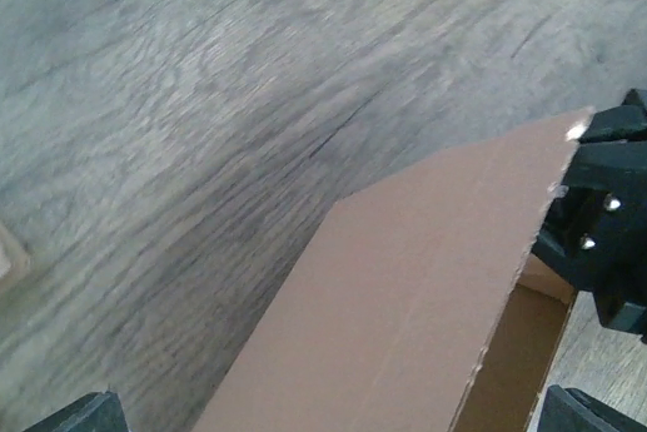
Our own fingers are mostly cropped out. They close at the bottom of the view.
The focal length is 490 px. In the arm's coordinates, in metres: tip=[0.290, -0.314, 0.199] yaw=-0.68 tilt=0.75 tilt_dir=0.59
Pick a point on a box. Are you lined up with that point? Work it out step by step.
Box: pixel (371, 411)
Spot straight below the gripper: (263, 401)
Error right in the picture ≈ 0.021 m
Error up in the picture ≈ 0.000 m
Picture right, in the arm's axes = (cos(yaw), sin(yaw)) = (cos(-0.68), sin(-0.68)) = (0.778, -0.629)
Picture up, in the arm's axes = (-sin(yaw), cos(yaw)) = (0.629, 0.778)
Move = error right · picture right + error up · picture up = 0.021 · (0.778, -0.629) + 0.000 · (0.629, 0.778) = (0.016, -0.013) m
New position = tip + move = (0.290, -0.314) + (0.016, -0.013) = (0.306, -0.327) m
Length of the move = √(0.016² + (-0.013)²) = 0.021 m
Lined up (within 0.02 m)? 0.021 ≥ 0.02, so no
